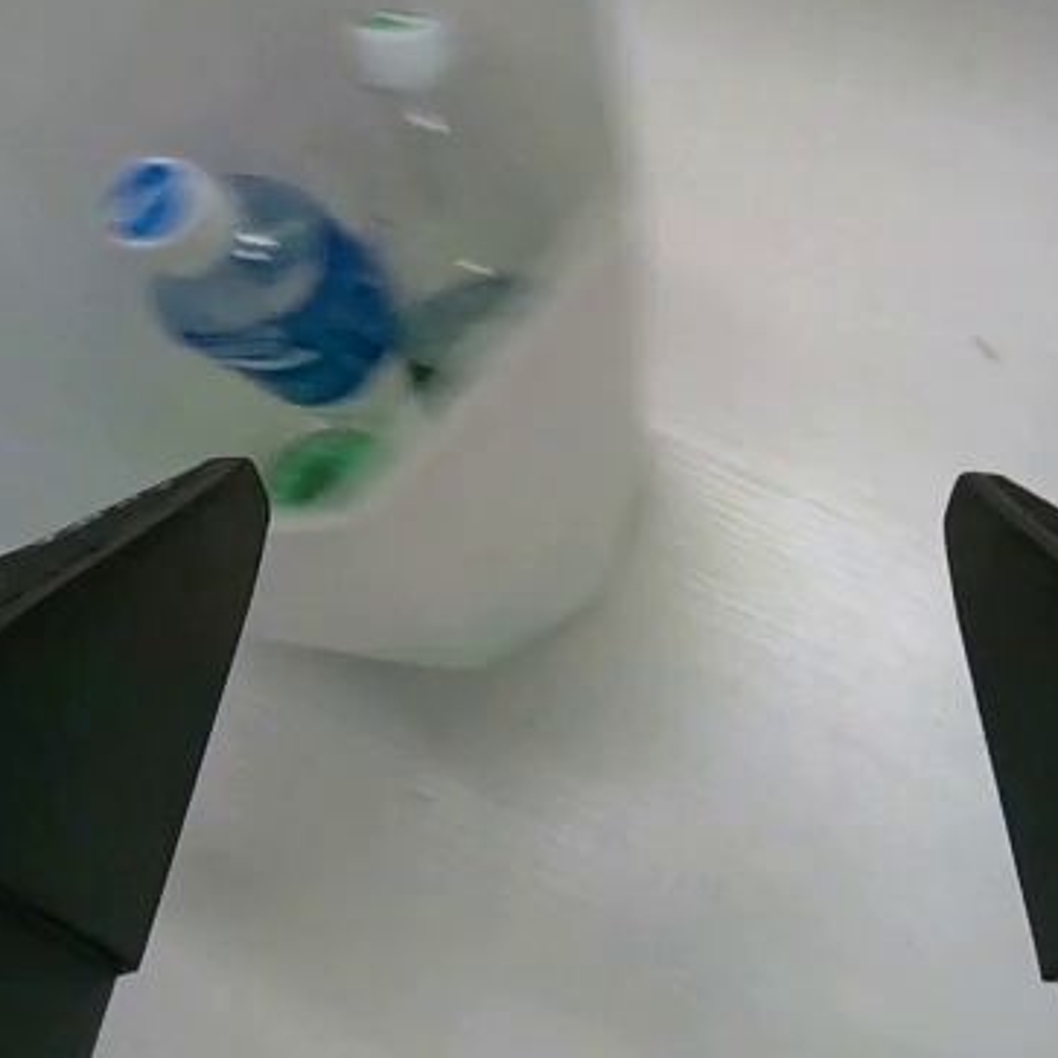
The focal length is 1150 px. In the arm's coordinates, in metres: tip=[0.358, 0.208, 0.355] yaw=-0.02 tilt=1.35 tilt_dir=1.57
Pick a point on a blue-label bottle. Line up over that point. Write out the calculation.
Blue-label bottle: at (275, 310)
Where the gripper would land: (725, 800)
Error right in the image ≈ -0.140 m
Error up in the image ≈ 0.138 m
Image right, in the arm's axes = (cos(yaw), sin(yaw)) = (cos(-0.02), sin(-0.02)) = (1.000, -0.020)
Image up, in the arm's axes = (-sin(yaw), cos(yaw)) = (0.020, 1.000)
Move = error right × image right + error up × image up = -0.140 × (1.000, -0.020) + 0.138 × (0.020, 1.000) = (-0.137, 0.141) m
Goal = tip + move = (0.358, 0.208) + (-0.137, 0.141) = (0.221, 0.349) m
Distance to move = √((-0.137)² + 0.141²) = 0.197 m
Lined up to begin with (within 0.02 m)? 0.197 ≥ 0.02, so no
